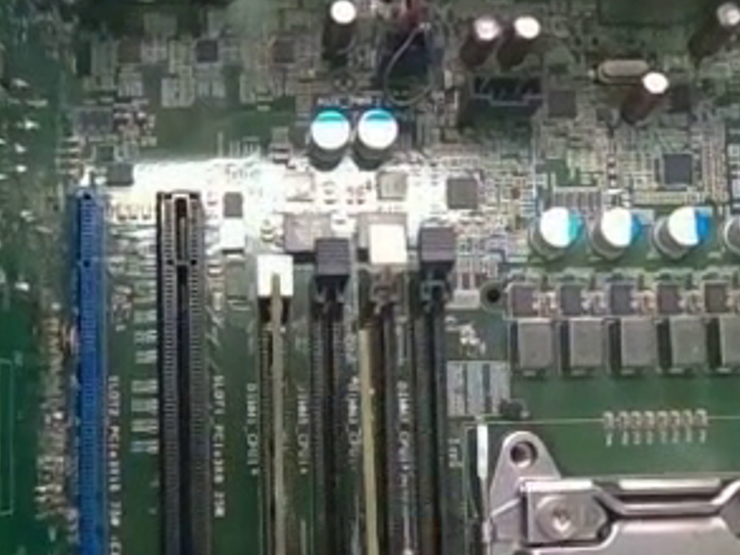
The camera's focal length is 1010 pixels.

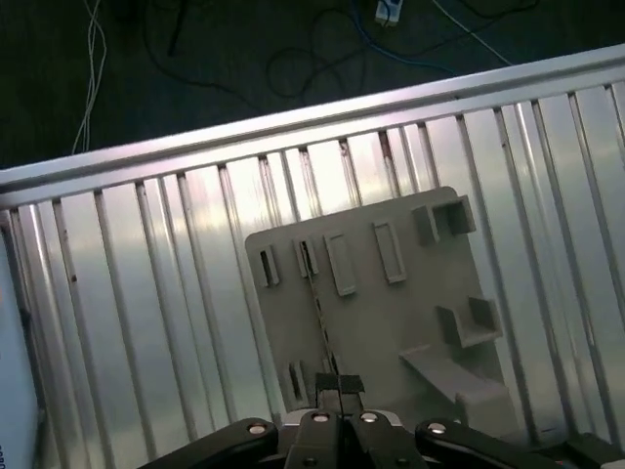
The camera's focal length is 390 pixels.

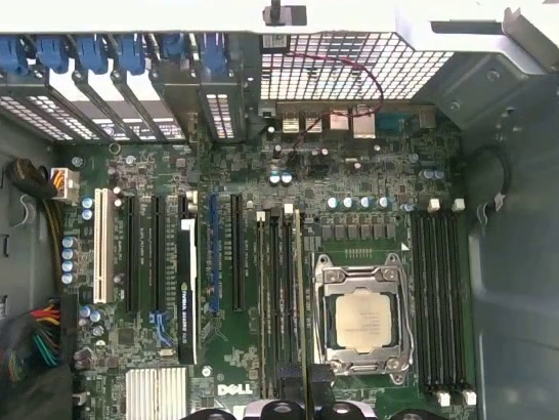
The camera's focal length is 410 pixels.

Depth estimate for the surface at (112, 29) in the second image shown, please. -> The surface at (112, 29) in the second image shown sits about 118.4 cm away.
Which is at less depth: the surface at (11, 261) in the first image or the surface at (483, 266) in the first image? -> It's the surface at (11, 261) in the first image.
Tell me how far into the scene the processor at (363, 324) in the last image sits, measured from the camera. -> 30.9 cm.
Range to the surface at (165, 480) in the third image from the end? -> I'd estimate 19.1 cm.
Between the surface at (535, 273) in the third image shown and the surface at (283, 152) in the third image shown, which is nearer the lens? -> Going with the surface at (535, 273) in the third image shown.
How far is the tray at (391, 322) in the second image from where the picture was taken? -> Somewhere near 36.1 cm.
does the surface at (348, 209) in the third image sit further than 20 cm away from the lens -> yep
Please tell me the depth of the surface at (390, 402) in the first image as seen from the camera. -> Looks like 19.9 cm.
